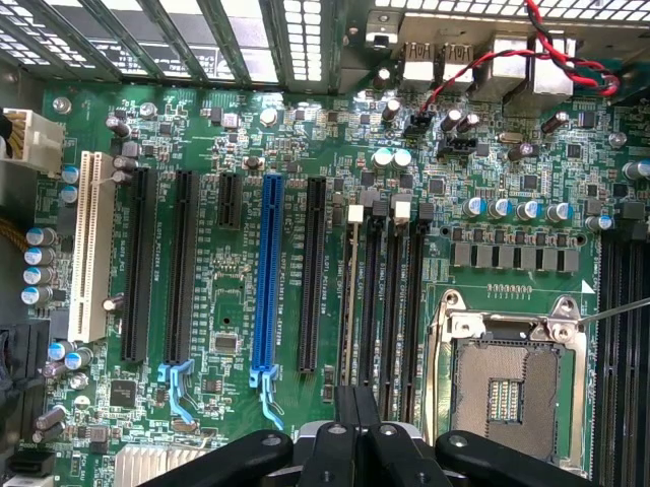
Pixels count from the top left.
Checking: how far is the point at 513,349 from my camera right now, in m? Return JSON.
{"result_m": 0.191}
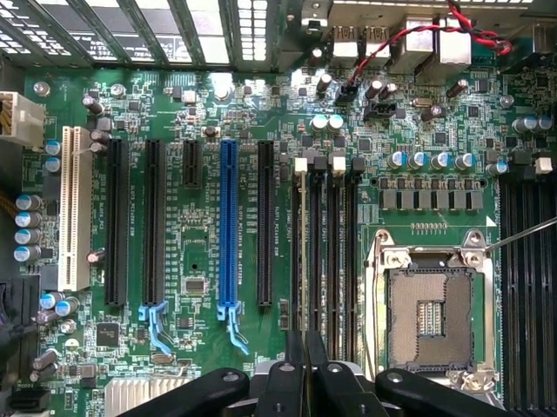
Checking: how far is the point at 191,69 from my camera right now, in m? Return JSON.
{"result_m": 0.197}
